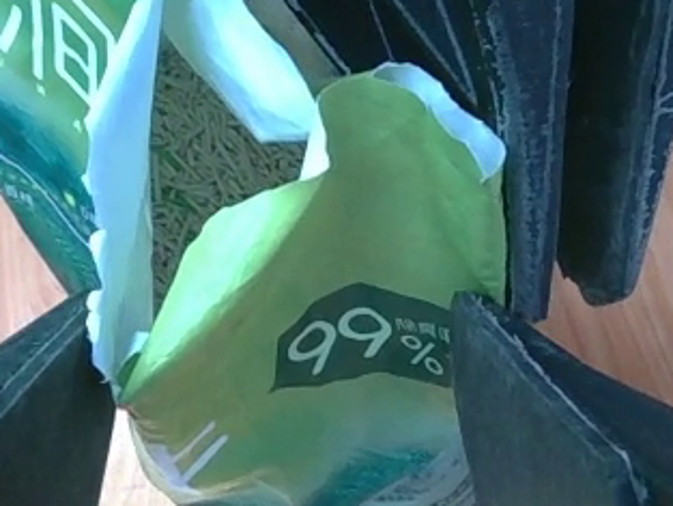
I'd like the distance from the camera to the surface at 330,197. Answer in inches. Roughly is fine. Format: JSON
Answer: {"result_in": 5}
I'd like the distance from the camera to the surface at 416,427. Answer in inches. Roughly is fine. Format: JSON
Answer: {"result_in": 7}
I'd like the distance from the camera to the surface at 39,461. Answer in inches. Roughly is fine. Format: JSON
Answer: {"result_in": 4}
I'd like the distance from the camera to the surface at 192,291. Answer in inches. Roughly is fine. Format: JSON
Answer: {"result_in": 5}
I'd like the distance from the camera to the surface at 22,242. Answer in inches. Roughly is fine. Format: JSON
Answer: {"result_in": 16}
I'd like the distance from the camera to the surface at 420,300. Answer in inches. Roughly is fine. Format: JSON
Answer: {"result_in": 6}
